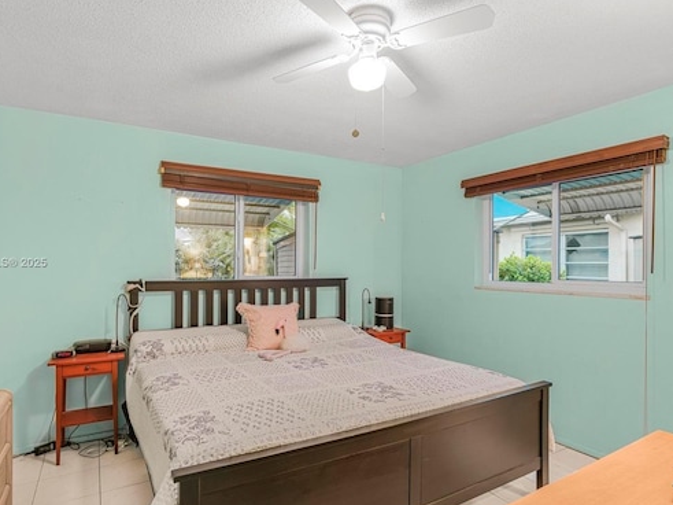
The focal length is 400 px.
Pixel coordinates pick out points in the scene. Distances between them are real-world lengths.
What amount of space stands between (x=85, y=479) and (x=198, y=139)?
267 cm

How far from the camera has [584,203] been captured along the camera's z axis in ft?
10.7

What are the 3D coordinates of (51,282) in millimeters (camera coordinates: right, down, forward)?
(-2138, 221, 2877)

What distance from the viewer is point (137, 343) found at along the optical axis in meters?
2.82

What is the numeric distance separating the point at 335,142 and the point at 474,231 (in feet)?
5.08

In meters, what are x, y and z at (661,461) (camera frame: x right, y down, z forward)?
(1.07, 0.70, 1.40)

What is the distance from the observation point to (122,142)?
3149 millimetres

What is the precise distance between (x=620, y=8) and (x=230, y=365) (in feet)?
8.99

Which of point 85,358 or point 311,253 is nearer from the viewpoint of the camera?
point 85,358

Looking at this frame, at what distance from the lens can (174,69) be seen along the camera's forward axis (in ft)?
7.50

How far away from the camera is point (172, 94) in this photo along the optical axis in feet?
8.56

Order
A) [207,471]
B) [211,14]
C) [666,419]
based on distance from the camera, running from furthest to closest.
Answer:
[666,419] > [211,14] > [207,471]

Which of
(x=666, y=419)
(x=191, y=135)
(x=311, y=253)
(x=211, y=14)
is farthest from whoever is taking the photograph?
(x=311, y=253)

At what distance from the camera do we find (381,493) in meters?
1.73

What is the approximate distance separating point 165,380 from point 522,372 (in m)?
2.79

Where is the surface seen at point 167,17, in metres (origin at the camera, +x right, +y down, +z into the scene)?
(-0.76, -1.06, 1.80)

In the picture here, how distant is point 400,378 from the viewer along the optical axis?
246 cm

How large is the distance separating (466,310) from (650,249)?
1.51 meters

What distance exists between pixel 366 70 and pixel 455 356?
3015 mm

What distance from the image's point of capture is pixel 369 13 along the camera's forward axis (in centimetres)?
177

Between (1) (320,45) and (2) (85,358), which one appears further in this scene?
(2) (85,358)

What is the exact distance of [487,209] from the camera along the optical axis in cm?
394
